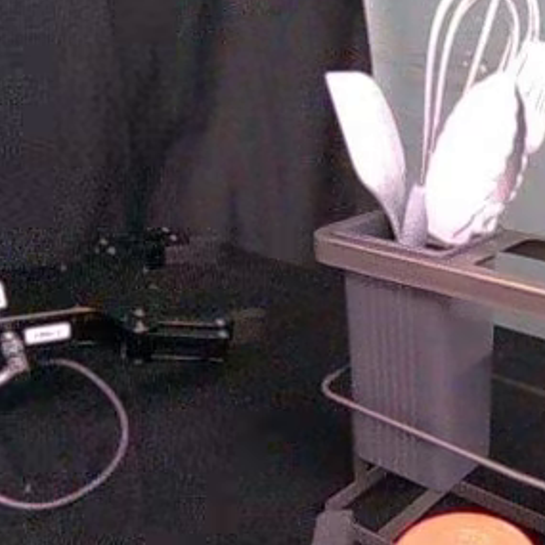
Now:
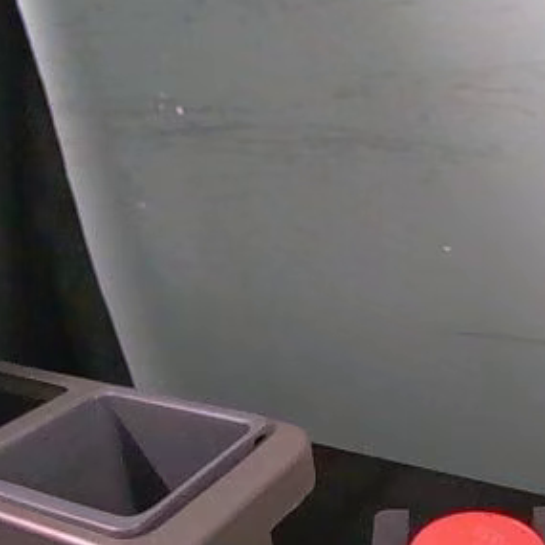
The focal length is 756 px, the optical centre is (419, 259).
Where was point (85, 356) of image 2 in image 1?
hidden
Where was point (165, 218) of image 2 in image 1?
hidden
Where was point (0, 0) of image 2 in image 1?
out of view
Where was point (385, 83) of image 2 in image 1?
out of view
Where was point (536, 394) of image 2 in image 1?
out of view
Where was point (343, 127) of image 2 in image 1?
out of view
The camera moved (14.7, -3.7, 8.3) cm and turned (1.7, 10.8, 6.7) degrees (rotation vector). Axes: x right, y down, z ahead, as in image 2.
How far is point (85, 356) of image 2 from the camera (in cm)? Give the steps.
Same point in image 1: hidden, so can't triangulate
Depth by eye ≈ 90.5 cm
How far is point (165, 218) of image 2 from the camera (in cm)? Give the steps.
Same point in image 1: hidden, so can't triangulate
Depth by eye ≈ 92.2 cm
